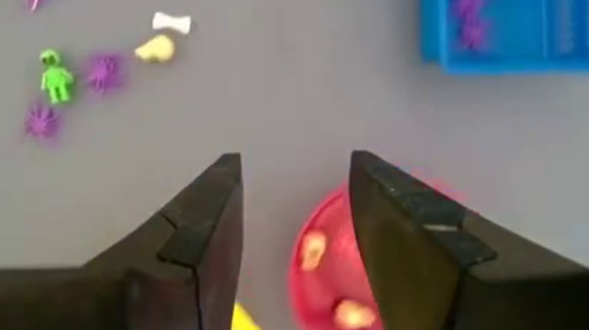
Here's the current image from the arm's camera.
If the arm is centered on the white bone located at <164, 23> and needs to be centered on the green skeleton located at <57, 80>, does it move right or left in the camera view?

left

If the white bone located at <164, 23> were spun around to face directly toward the green skeleton located at <57, 80>, which side of the picture would it be facing, left or right?

left

